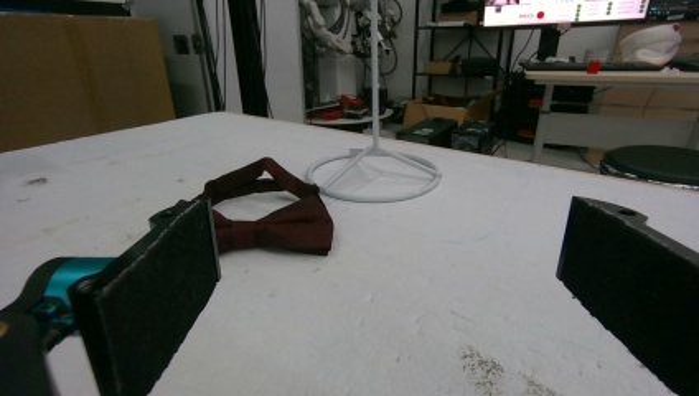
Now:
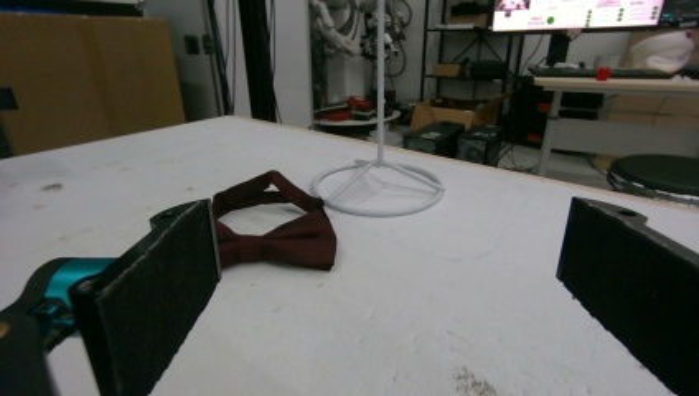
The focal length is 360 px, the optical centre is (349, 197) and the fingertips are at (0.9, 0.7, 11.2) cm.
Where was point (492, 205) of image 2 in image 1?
[490, 189]
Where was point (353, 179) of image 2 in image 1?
[347, 166]
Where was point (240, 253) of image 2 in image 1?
[234, 239]
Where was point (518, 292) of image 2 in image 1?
[521, 272]
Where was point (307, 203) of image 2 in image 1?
[302, 189]
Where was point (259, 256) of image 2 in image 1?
[253, 242]
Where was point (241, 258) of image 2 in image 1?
[234, 244]
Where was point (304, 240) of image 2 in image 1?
[299, 224]
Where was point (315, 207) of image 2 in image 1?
[310, 192]
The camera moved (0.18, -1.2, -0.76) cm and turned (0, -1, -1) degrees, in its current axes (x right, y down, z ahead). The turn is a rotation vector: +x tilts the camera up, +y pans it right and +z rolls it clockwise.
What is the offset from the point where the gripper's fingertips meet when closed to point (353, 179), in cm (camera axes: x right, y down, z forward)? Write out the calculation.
Same point in image 1: (347, 166)
Lens distortion: small
With the camera's turn undone = (347, 166) rotated by (0, 1, 1) degrees = (354, 166)
Shift in y = 166 − 179 = -13 px
Pixels from centre = 166 − 197 = -31 px
Depth = (focal length × move down − pixels from centre × move ahead) ÷ shift = (360 × (-1.2) − (-31) × (-0.76)) ÷ (-13) = (-432 − 23.56) ÷ (-13) = -455.56 ÷ (-13) = 35.0 cm
Right of the camera = (x − centre x) × depth ÷ focal length = (353 − 349) × 35.0 ÷ 360 = 0.4 cm
Down from the camera = (y − centre y) × depth ÷ focal length = (179 − 197) × 35.0 ÷ 360 = -1.8 cm
Offset = (right, down, depth) − fingertips = (0.4, -1.8, 35.0) − (0.9, 0.7, 11.2) = (-0.5, -2.5, 23.8) cm
Between the fingers? no
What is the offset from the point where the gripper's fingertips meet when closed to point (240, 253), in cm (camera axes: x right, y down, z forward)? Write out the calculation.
Same point in image 1: (234, 239)
Lens distortion: small
With the camera's turn undone = (234, 239) rotated by (0, 1, 1) degrees = (240, 237)
Shift in y = 237 − 253 = -16 px
Pixels from centre = 237 − 197 = 40 px
Depth = (focal length × move down − pixels from centre × move ahead) ÷ shift = (360 × (-1.2) − 40 × (-0.76)) ÷ (-16) = (-432 − (-30.4)) ÷ (-16) = -401.6 ÷ (-16) = 25.1 cm
Right of the camera = (x − centre x) × depth ÷ focal length = (240 − 349) × 25.1 ÷ 360 = -7.6 cm
Down from the camera = (y − centre y) × depth ÷ focal length = (253 − 197) × 25.1 ÷ 360 = 3.9 cm
Offset = (right, down, depth) − fingertips = (-7.6, 3.9, 25.1) − (0.9, 0.7, 11.2) = (-8.5, 3.2, 13.9) cm
Between the fingers? no
